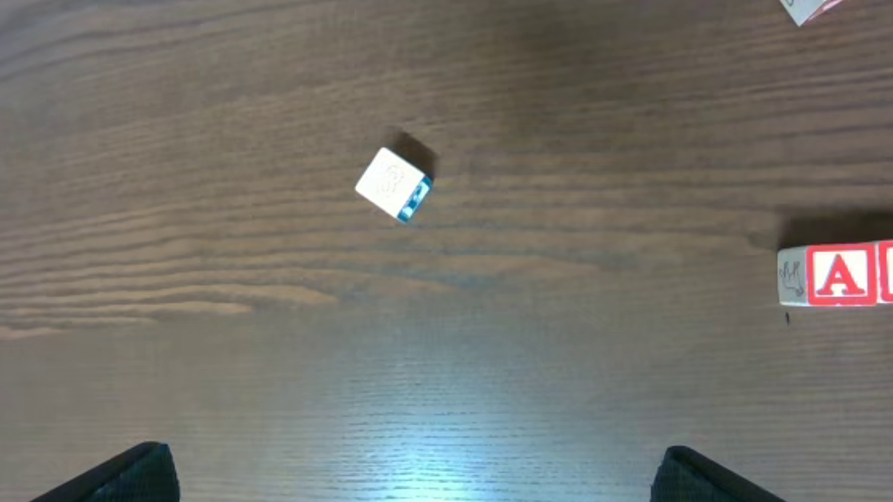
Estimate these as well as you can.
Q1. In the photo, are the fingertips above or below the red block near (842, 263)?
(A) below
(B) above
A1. (A) below

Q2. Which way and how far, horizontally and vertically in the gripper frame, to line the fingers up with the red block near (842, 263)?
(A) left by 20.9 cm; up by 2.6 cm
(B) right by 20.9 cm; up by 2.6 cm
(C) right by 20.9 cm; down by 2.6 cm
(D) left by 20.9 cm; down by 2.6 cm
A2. (C) right by 20.9 cm; down by 2.6 cm

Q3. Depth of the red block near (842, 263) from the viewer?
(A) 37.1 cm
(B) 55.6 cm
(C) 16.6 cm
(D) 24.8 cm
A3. (D) 24.8 cm

